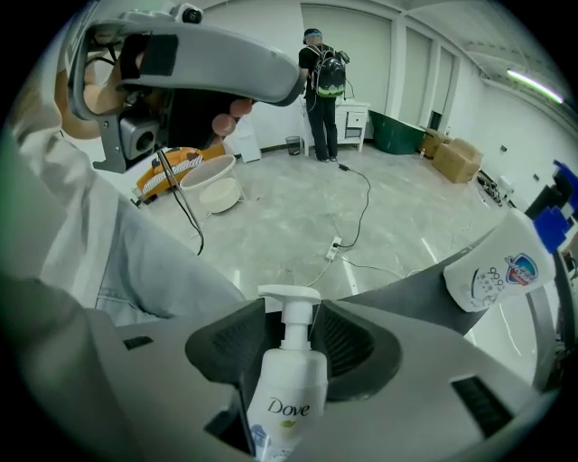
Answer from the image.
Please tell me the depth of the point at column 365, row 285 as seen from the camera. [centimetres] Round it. 84 cm
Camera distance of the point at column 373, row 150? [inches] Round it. 83 in
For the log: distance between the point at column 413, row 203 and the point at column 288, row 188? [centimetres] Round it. 148 cm
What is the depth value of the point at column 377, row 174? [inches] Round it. 64 in
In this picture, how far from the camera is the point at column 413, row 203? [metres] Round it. 1.23 m
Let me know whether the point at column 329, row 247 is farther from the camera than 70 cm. yes
